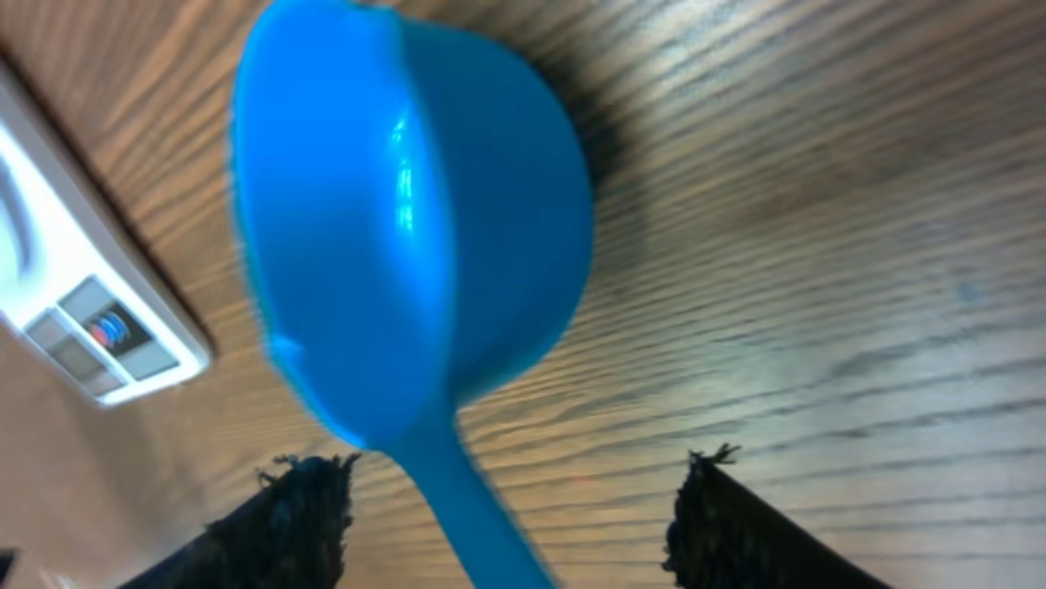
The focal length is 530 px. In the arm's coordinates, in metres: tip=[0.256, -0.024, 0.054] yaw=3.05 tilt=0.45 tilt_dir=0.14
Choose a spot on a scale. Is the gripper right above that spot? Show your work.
Scale: at (92, 310)
Spot straight below the gripper: (619, 310)
Error right in the picture ≈ -0.252 m
Error up in the picture ≈ -0.059 m
Picture right, in the arm's axes = (cos(yaw), sin(yaw)) = (cos(3.05), sin(3.05)) = (-0.996, 0.091)
Picture up, in the arm's axes = (-sin(yaw), cos(yaw)) = (-0.091, -0.996)
Move = error right * picture right + error up * picture up = -0.252 * (-0.996, 0.091) + (-0.059) * (-0.091, -0.996) = (0.256, 0.036) m
New position = tip + move = (0.256, -0.024) + (0.256, 0.036) = (0.512, 0.012) m
Distance to move = sqrt(0.256^2 + 0.036^2) = 0.259 m
Lined up (within 0.02 m)? 0.259 >= 0.02, so no
